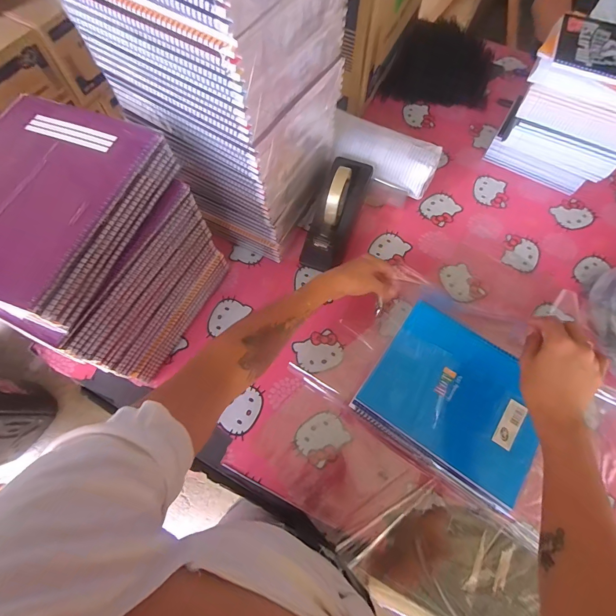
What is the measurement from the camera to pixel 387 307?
648 millimetres

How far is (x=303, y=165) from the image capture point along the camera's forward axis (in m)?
0.57

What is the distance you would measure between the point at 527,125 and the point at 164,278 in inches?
28.60

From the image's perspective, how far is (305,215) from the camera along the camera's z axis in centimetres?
70.2

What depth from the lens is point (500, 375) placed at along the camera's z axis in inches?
21.57

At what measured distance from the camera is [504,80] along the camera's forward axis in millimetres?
883

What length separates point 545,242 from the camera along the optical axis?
27.94 inches

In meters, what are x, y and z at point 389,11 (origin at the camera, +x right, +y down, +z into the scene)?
(0.163, -0.598, 0.708)

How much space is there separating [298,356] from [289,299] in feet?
0.48

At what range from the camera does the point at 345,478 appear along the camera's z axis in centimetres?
54.1

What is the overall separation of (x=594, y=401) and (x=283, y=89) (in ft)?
2.23

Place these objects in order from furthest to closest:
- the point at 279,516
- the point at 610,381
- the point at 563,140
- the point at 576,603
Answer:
the point at 563,140, the point at 610,381, the point at 279,516, the point at 576,603

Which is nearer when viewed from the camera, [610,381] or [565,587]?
[565,587]

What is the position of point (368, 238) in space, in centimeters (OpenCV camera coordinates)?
(12.1, -13.9, 70.6)

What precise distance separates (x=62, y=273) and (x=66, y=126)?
21.8cm

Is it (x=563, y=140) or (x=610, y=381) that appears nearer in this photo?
(x=610, y=381)

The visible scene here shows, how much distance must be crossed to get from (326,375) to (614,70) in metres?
0.68

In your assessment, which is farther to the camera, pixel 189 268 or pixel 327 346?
pixel 327 346

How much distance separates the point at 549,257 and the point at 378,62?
1.834 feet

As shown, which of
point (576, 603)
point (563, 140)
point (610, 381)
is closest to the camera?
point (576, 603)

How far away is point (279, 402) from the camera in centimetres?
58.5

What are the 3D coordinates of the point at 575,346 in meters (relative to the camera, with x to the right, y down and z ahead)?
(0.296, 0.043, 0.388)

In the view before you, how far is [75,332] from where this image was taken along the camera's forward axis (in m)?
0.39
